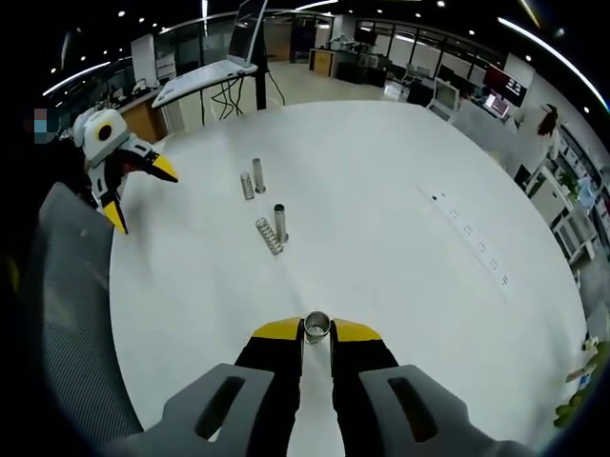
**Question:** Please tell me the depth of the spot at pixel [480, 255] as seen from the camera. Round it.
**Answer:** roughly 27 centimeters

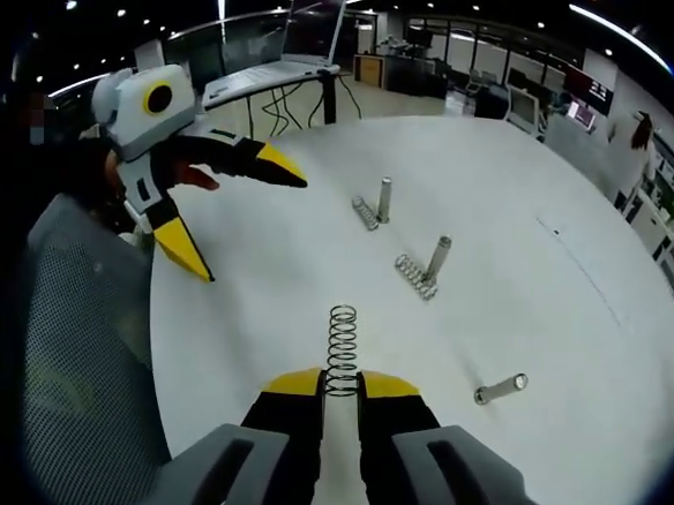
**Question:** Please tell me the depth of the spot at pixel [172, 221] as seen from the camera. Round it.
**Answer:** roughly 13 centimeters

